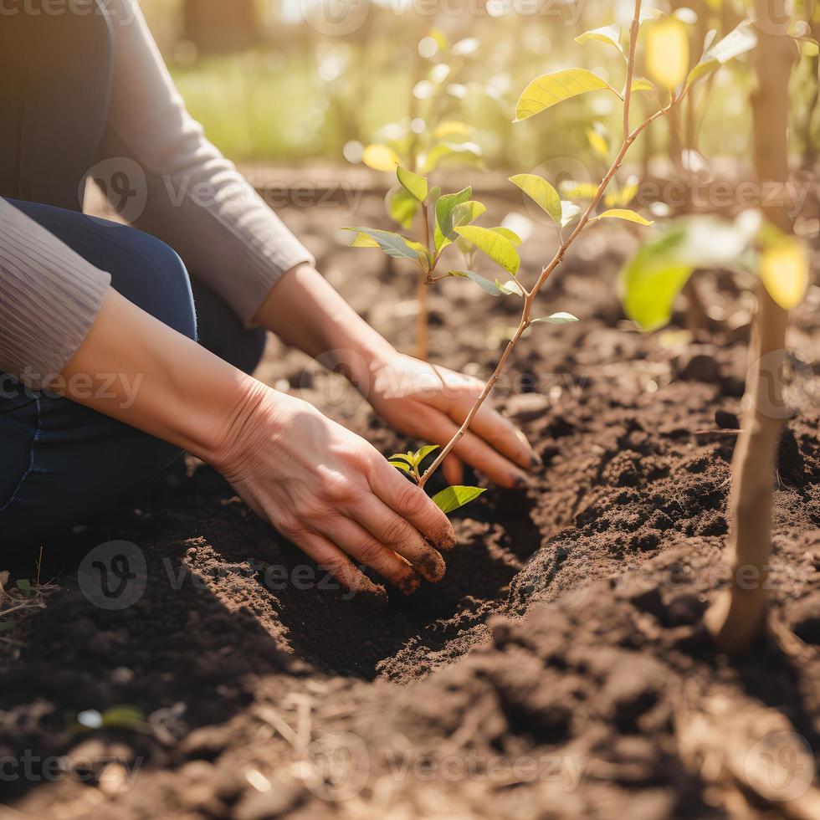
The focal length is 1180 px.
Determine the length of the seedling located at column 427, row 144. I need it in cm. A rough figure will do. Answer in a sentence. I'd guess 33 centimeters.
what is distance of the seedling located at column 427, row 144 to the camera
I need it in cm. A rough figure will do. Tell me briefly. Approximately 118 centimeters.
